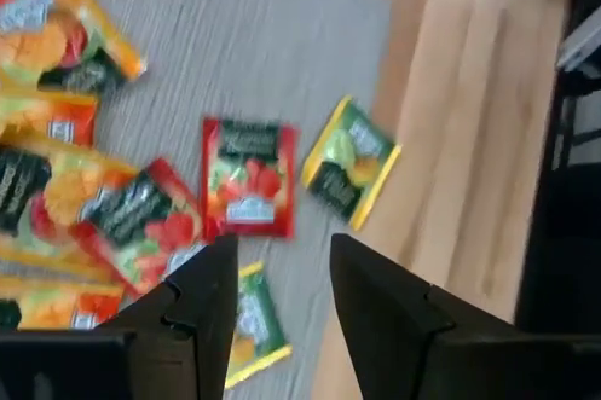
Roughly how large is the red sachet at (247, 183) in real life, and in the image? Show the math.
Real size ≈ 7.3 cm
Endpoints: (246, 235), (249, 122)
Size in the image = sqrt((249 - 246)^2 + (235 - 122)^2) = 113 px
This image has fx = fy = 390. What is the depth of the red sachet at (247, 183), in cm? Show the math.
Depth = focal length * real size / size in the image = 390 * 7.3 / 113 = 25.2 cm
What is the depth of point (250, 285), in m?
0.25
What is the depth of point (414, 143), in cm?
31.7
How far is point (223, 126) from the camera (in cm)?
24.9
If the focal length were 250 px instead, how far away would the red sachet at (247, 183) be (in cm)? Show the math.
Depth = focal length * real size / size in the image = 250 * 7.3 / 113 = 16.2 cm
